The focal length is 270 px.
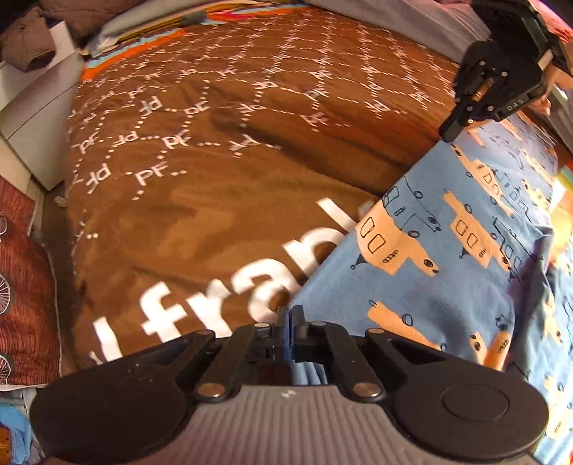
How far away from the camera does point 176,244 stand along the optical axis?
7.36 inches

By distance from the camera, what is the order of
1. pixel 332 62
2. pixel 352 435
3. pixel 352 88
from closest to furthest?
pixel 352 435, pixel 352 88, pixel 332 62

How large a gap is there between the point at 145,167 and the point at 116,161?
49 millimetres

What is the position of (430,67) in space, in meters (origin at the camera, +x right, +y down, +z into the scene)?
(0.297, -0.380, 0.406)

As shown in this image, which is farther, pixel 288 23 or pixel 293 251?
pixel 288 23

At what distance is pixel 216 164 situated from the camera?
0.772 feet

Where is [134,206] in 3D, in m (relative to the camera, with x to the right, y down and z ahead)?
(-0.133, -0.036, 0.201)

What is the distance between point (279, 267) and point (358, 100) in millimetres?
269

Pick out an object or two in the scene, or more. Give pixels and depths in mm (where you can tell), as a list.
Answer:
- white nightstand (32,118)
- brown bedspread (214,143): 259 mm

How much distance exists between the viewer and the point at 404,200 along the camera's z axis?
0.693 feet

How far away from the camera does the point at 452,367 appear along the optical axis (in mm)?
62

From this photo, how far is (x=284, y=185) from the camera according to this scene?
230 mm

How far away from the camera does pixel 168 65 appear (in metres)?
0.395

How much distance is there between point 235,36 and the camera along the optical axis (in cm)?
47.0

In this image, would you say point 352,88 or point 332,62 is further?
point 332,62

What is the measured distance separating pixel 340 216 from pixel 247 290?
3.86 inches

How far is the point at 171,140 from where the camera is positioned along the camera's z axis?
0.263m

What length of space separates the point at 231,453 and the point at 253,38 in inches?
25.78
